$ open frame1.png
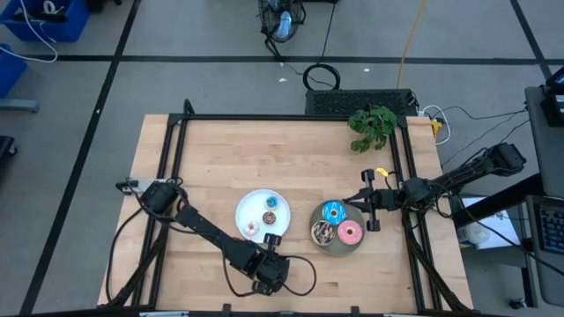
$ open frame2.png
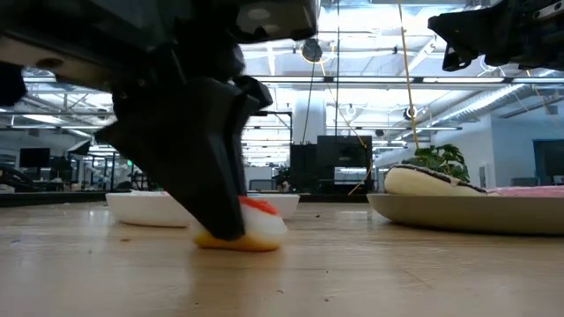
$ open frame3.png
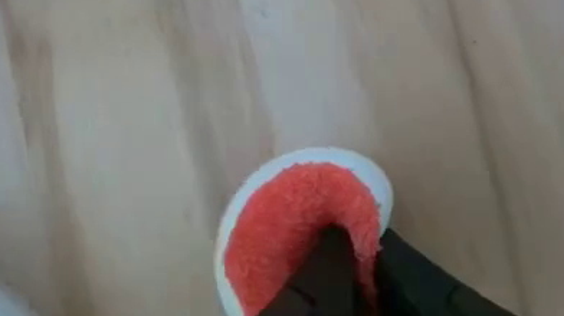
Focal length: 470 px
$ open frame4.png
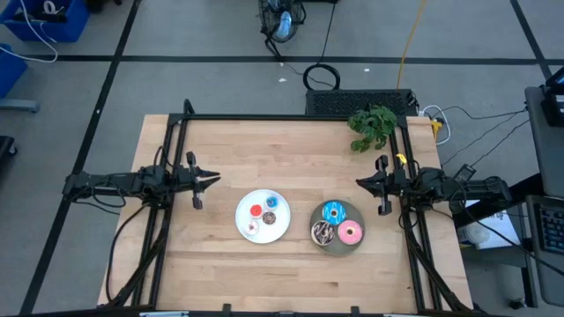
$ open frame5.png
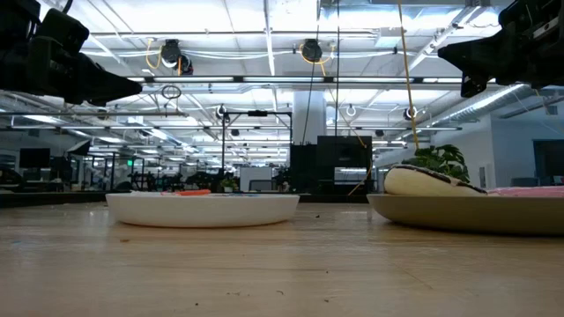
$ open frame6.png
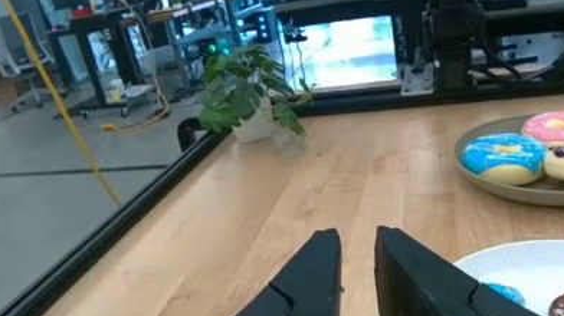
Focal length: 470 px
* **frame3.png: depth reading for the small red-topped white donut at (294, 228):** 0.094 meters
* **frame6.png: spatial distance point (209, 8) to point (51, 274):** 4.517 meters
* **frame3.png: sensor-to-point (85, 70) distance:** 0.122 meters
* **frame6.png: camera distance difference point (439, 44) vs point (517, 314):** 0.630 meters
